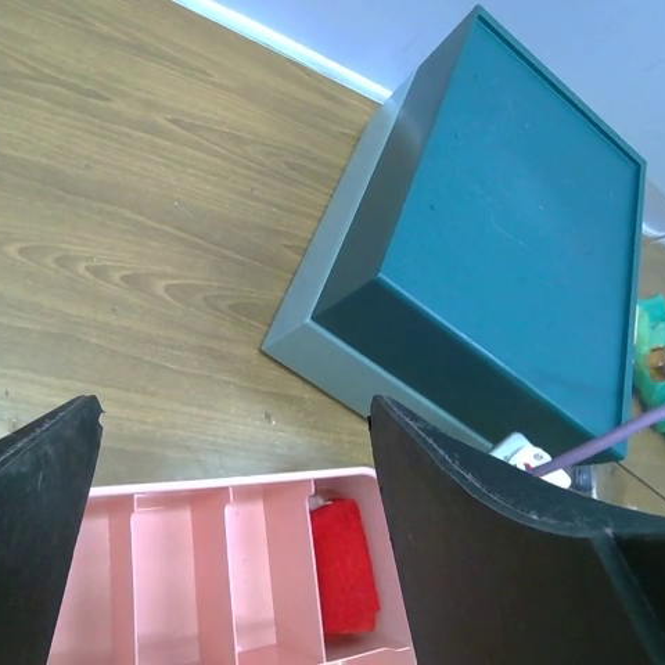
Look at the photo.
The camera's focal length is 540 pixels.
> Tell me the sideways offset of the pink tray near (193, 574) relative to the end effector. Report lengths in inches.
left 1.5 inches
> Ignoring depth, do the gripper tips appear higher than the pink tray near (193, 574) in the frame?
yes
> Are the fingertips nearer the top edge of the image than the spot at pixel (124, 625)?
yes
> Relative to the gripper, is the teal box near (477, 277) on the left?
no
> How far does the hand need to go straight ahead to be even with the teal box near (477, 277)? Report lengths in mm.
186 millimetres
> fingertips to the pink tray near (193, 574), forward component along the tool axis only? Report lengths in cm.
3.7 centimetres
